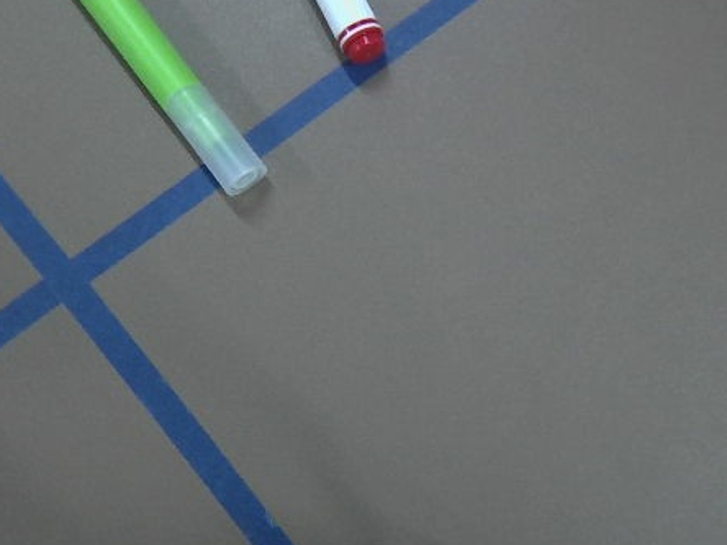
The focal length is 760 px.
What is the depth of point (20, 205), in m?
0.249
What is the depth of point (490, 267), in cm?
26.2
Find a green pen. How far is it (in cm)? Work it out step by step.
Position in the image: (243, 166)
Opposite edges: (118, 52), (154, 24)
Apparent size = √((154 − 118)² + (52 − 24)²) = 46 px
True size ≈ 1.5 cm
Depth = focal length × true size ÷ apparent size = 760 × 1.5 ÷ 46 = 24.8 cm
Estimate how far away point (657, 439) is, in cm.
26.0
